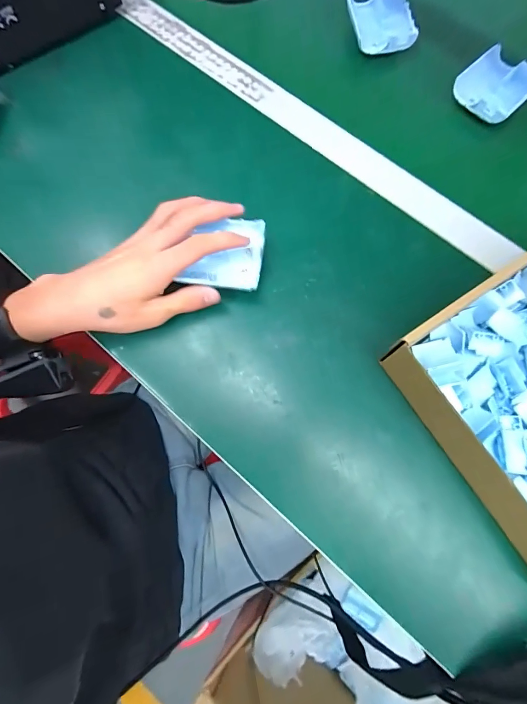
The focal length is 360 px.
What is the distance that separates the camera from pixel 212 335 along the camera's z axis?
1.172 ft

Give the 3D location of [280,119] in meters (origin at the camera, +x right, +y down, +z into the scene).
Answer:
(0.021, -0.264, 0.395)

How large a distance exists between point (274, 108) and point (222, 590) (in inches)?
22.58

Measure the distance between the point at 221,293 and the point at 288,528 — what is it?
32.4 cm

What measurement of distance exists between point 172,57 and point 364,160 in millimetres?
263

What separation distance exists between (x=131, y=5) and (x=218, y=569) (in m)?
0.704

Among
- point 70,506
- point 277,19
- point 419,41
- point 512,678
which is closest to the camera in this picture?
point 512,678

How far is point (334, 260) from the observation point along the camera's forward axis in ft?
1.133

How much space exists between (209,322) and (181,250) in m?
0.075

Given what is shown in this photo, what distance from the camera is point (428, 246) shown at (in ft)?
1.109

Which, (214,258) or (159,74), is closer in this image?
(214,258)

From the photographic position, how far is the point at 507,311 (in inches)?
11.20

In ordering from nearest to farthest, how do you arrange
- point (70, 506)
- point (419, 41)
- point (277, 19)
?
point (70, 506)
point (419, 41)
point (277, 19)

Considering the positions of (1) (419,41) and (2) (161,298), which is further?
(1) (419,41)

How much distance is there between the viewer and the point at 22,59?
1.379ft

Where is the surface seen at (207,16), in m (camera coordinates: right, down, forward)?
(-0.094, -0.583, 0.605)

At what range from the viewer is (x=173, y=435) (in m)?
0.511

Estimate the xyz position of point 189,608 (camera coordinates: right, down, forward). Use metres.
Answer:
(-0.083, 0.293, 0.435)

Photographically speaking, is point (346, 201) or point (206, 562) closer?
point (346, 201)

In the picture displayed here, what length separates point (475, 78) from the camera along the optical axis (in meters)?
0.366

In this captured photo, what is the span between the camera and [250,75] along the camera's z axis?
0.402 m

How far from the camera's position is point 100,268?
310 mm

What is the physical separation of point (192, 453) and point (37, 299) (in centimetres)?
28.4
